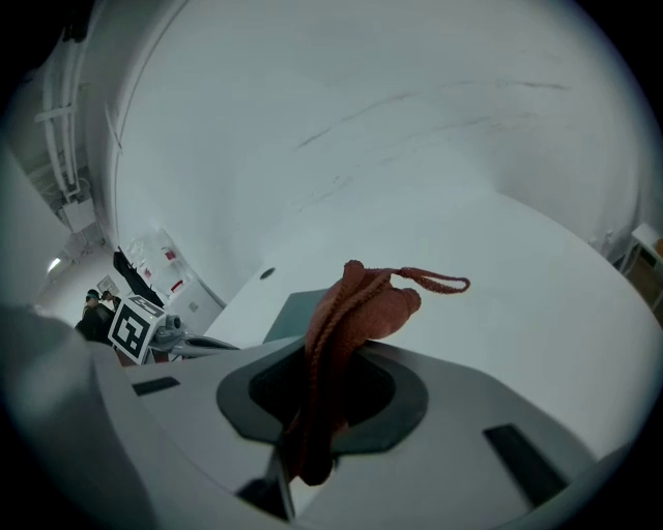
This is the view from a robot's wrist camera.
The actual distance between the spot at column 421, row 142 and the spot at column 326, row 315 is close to 0.468 metres.
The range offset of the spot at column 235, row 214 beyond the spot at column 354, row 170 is 0.177 metres.
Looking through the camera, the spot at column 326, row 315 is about 0.086 metres away.
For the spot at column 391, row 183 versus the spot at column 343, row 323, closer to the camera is the spot at column 343, row 323.
